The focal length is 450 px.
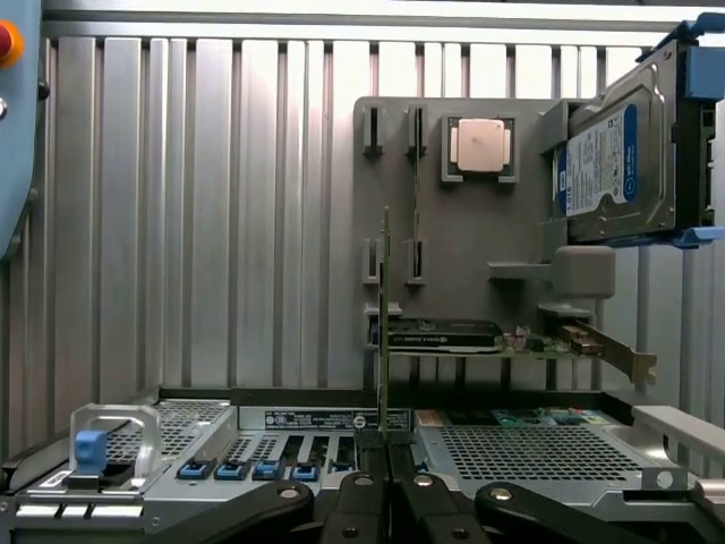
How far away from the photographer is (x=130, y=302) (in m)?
0.39

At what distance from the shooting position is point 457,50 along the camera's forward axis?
0.39 metres

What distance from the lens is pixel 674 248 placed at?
38.9cm

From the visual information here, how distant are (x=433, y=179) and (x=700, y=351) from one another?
282 mm

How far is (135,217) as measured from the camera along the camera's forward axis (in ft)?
1.26

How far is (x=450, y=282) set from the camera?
379 millimetres

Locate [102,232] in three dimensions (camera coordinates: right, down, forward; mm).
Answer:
(-225, -39, 384)

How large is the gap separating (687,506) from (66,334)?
0.46m

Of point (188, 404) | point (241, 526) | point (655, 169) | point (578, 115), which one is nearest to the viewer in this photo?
point (241, 526)

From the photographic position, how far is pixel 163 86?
38.4cm

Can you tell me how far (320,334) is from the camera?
1.261ft

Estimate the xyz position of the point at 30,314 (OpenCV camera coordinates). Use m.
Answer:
(-0.286, 0.032, 0.380)

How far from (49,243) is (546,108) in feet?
1.46

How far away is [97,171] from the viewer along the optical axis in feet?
1.26

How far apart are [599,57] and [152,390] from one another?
1.597 ft

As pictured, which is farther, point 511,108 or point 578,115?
point 511,108

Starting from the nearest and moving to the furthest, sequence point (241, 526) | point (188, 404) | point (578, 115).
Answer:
point (241, 526), point (578, 115), point (188, 404)

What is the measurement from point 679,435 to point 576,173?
0.629 ft

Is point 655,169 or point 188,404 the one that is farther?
point 188,404

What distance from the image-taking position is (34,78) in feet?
1.15

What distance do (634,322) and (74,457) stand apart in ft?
1.39

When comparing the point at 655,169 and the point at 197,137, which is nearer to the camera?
the point at 655,169

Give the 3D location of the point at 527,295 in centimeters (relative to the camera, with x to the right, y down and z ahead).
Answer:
(14.2, 1.5, 38.2)
